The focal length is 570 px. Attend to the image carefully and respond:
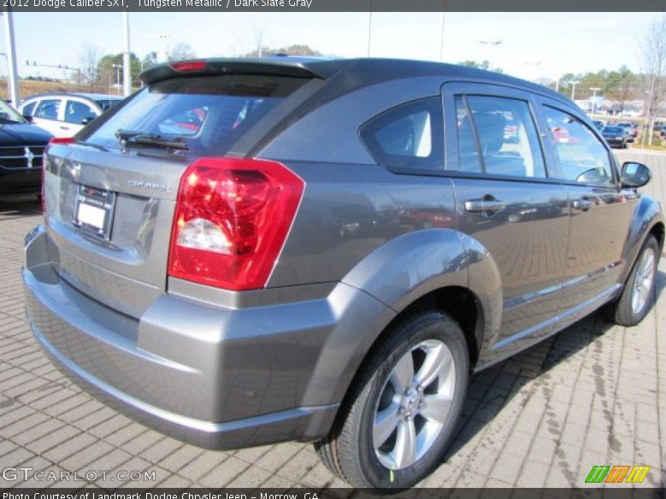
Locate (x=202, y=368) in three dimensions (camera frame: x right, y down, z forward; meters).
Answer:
(-0.41, 0.38, 1.79)

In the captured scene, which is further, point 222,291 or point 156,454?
point 156,454

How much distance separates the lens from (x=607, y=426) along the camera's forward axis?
10.3 feet

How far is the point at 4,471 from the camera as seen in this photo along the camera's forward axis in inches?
96.8

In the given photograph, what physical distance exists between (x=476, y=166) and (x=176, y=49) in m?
32.1

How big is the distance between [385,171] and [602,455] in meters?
1.89

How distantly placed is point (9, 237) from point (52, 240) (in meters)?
4.71

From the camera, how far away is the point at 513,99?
3.12m

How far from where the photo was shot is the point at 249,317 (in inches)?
71.2

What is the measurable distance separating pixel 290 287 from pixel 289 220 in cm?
22

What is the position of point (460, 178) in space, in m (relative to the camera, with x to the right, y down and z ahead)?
(0.57, -0.32, 2.55)

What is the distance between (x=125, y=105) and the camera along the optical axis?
2845 millimetres

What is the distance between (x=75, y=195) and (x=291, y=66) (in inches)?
41.7

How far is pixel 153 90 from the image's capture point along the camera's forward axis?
9.05 feet

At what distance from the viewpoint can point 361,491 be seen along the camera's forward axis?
2479 millimetres

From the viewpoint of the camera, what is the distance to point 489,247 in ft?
8.66

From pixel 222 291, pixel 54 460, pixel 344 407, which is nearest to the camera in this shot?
pixel 222 291

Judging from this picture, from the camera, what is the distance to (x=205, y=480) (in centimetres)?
249

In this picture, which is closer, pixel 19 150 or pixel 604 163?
pixel 604 163

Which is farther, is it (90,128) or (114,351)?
(90,128)

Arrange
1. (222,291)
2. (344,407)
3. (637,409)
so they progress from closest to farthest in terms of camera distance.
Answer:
(222,291) < (344,407) < (637,409)

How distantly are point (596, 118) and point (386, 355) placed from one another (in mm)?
81950

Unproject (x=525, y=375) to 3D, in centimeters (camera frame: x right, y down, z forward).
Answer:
(127, 84, 375)
